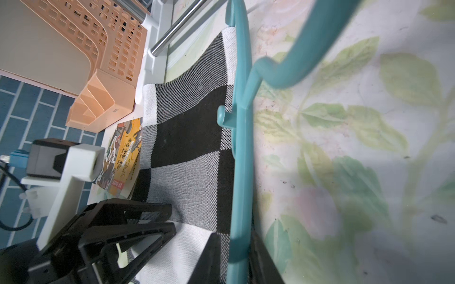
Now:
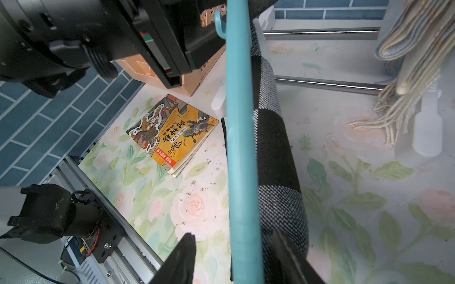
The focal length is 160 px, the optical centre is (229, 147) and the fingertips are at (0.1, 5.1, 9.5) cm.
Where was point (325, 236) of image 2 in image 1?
[306, 158]
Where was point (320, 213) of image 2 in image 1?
[286, 133]
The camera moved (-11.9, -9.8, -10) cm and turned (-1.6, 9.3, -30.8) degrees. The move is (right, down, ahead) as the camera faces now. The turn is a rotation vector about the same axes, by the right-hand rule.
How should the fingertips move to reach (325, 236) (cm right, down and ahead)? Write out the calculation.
Same point in image 1: (306, 158)
Lens distortion: small
Without the rotation = (306, 158) rotated by (1.6, -9.3, 30.8) degrees = (263, 182)
Disparity in x = 263 − 325 = -62 px
Pixels from centre = 263 − 229 = 34 px
Depth = (focal length × move right − pixels from centre × move ahead) ÷ disparity = (160 × (-11.9) − 34 × (-10)) ÷ (-62) = (-1904 − (-340)) ÷ (-62) = -1564 ÷ (-62) = 25.2 cm
Right of the camera ≈ 15.0 cm
Down from the camera ≈ 13.0 cm
From the fingertips = (right, down, depth) − fingertips = (15.0, 13.0, 25.2) − (0.1, 5.1, 9.5) = (14.9, 7.9, 15.7) cm
Between the fingers? no
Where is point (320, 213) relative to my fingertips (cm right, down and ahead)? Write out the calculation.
Same point in image 1: (286, 133)
Lens distortion: small
Without the rotation = (286, 133) rotated by (1.6, -9.3, 30.8) degrees = (260, 153)
Disparity in x = 260 − 320 = -60 px
Pixels from centre = 260 − 229 = 31 px
Depth = (focal length × move right − pixels from centre × move ahead) ÷ disparity = (160 × (-11.9) − 31 × (-10)) ÷ (-60) = (-1904 − (-310)) ÷ (-60) = -1594 ÷ (-60) = 26.6 cm
Right of the camera ≈ 15.0 cm
Down from the camera ≈ 10.2 cm
From the fingertips = (right, down, depth) − fingertips = (15.0, 10.2, 26.6) − (0.1, 5.1, 9.5) = (14.9, 5.1, 17.1) cm
Between the fingers? no
